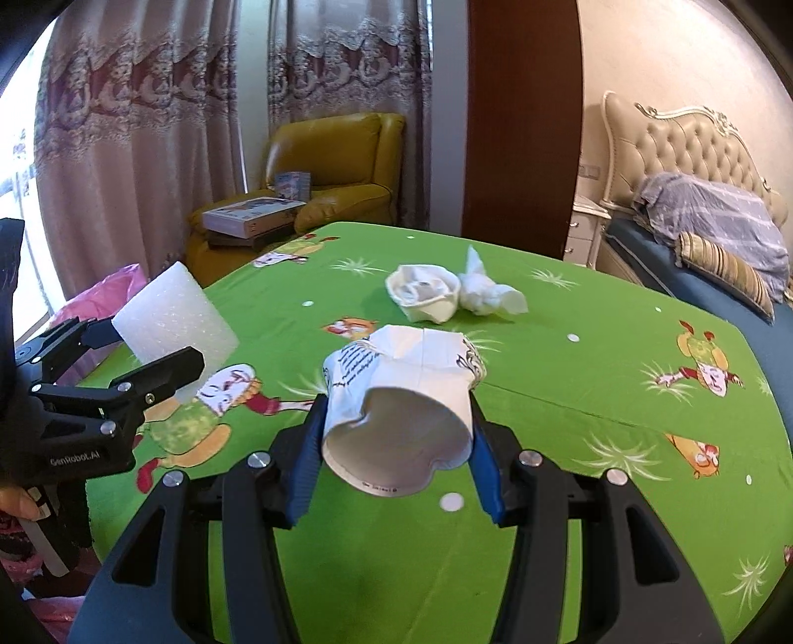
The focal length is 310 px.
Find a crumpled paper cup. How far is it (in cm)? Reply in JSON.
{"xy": [401, 410], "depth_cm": 8.9}
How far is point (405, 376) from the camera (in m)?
0.093
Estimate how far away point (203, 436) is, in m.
0.180
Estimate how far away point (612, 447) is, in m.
0.160
